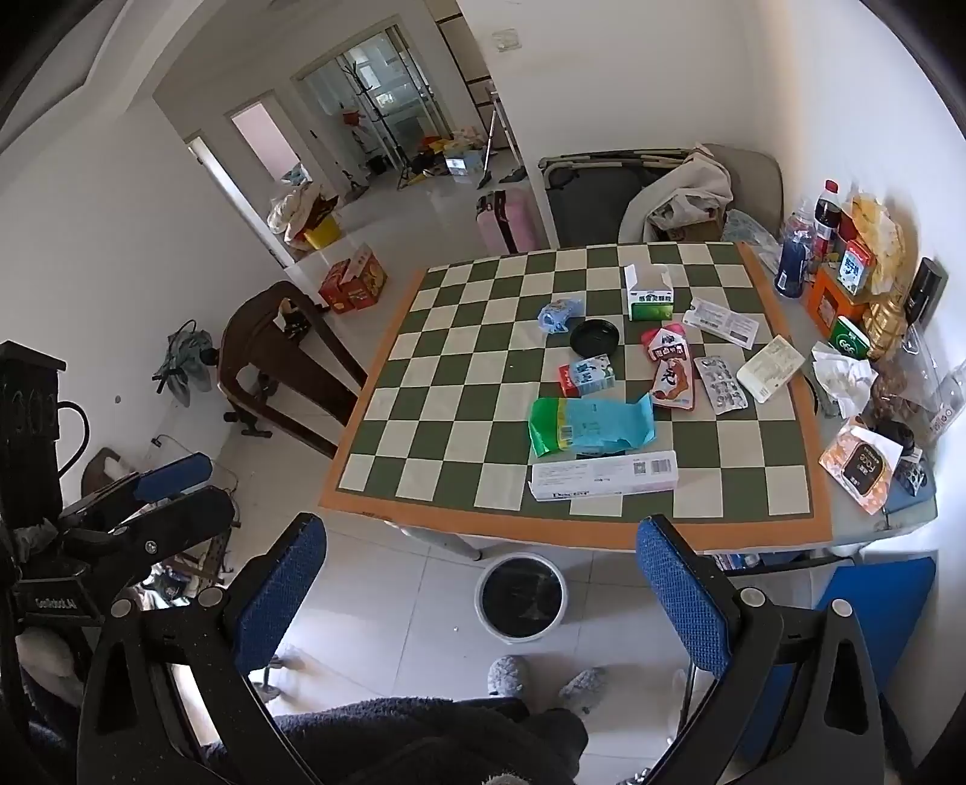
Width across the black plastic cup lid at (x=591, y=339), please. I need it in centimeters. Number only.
9.1
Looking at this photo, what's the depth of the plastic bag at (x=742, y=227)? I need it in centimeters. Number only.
82.2
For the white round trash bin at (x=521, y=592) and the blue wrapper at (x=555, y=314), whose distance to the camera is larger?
white round trash bin
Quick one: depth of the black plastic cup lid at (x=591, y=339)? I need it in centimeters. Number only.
65.4
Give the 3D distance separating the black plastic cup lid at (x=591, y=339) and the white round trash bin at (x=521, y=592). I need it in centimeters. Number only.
77.2
